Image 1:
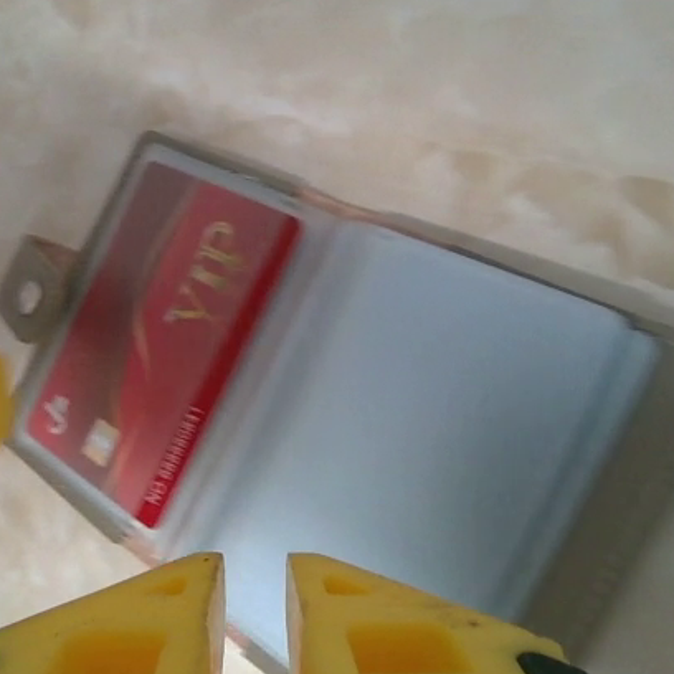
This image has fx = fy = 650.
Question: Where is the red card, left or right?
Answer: Left.

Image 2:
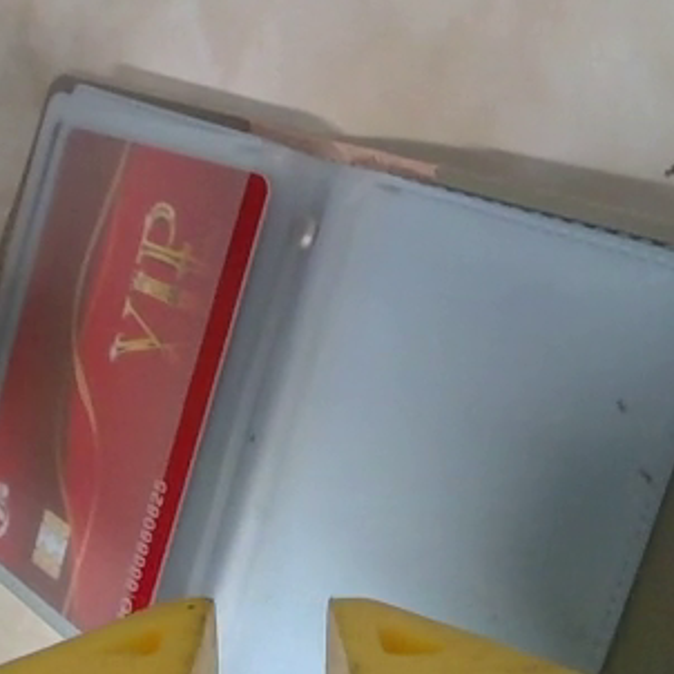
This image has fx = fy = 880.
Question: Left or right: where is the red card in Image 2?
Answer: Left.

